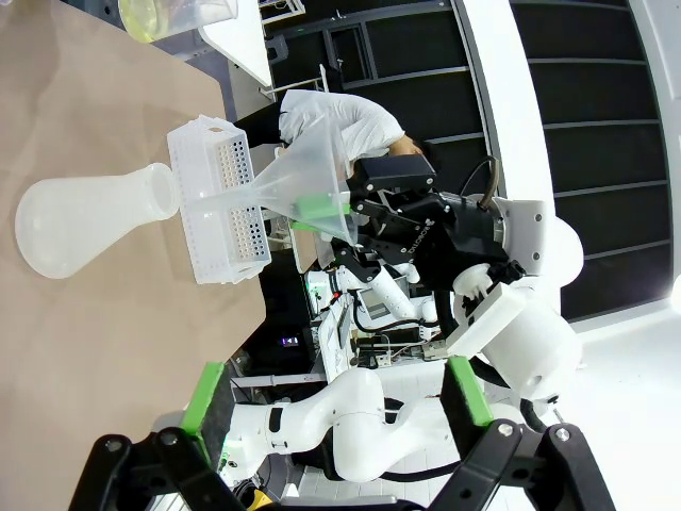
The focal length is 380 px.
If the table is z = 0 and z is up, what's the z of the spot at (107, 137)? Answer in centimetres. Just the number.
0.0
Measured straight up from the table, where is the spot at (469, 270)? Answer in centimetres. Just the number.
39.7
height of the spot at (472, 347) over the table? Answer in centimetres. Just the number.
38.8
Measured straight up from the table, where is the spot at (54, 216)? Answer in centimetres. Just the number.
3.9
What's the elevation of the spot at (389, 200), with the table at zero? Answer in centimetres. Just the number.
34.3
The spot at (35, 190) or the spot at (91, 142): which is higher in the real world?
spot at (35, 190)
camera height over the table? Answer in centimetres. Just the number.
34.6
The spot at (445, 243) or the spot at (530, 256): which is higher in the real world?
spot at (530, 256)
